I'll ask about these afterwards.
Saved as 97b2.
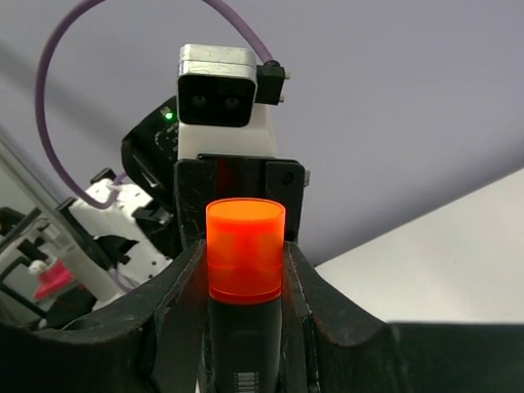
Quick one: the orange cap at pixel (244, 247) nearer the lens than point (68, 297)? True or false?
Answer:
True
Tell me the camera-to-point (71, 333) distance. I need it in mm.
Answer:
Point (71, 333) sits about 62 millimetres away.
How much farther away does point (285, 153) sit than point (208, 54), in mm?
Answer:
582 millimetres behind.
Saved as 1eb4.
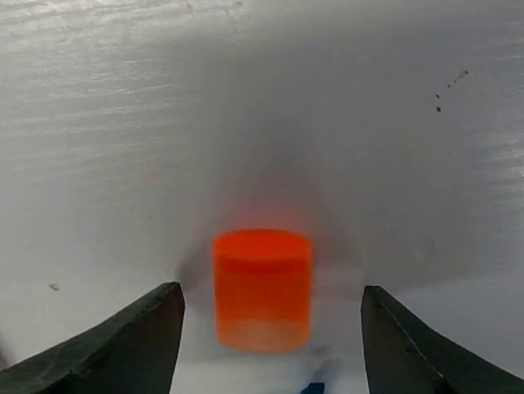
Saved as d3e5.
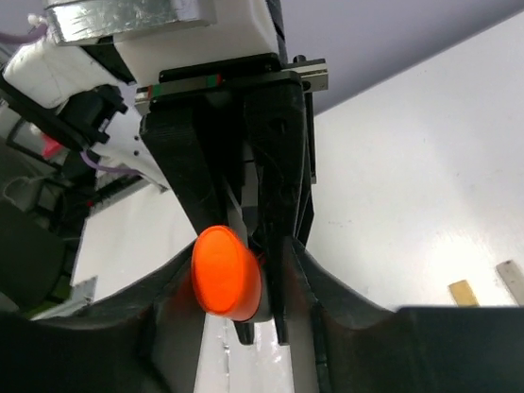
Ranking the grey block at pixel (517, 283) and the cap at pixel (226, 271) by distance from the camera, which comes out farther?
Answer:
The grey block, I'd say.
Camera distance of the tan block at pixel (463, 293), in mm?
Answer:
Roughly 453 millimetres from the viewpoint.
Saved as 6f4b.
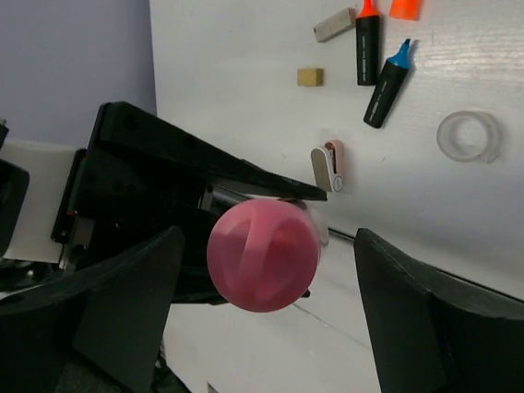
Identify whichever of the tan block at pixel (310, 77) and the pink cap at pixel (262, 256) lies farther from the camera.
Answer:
The tan block is farther.
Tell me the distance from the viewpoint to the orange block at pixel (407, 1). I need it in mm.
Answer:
It's roughly 350 millimetres from the lens.
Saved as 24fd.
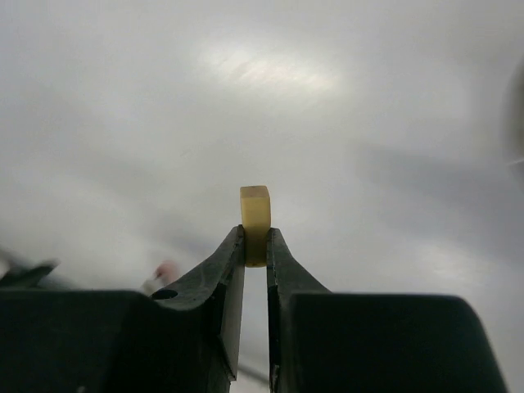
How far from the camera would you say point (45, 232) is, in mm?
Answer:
It's roughly 514 millimetres from the lens.
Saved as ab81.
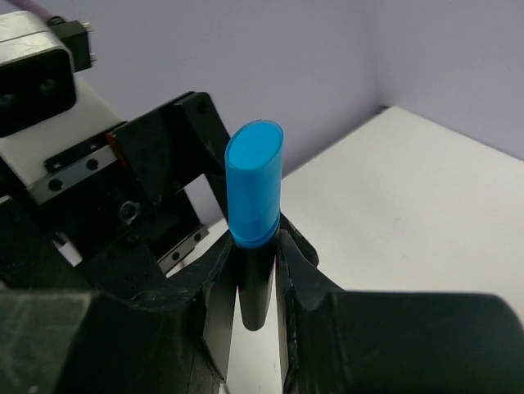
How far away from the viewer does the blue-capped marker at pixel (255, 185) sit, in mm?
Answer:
Around 99 millimetres.
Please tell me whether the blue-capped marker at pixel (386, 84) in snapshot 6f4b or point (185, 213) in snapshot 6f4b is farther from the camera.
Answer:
Probably the blue-capped marker at pixel (386, 84) in snapshot 6f4b.
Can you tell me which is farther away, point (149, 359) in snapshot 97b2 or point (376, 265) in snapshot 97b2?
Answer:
The farther one is point (376, 265) in snapshot 97b2.
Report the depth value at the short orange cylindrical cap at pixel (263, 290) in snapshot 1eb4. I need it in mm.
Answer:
I'd say 137 millimetres.
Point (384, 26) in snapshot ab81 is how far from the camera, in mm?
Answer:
Its depth is about 750 millimetres.
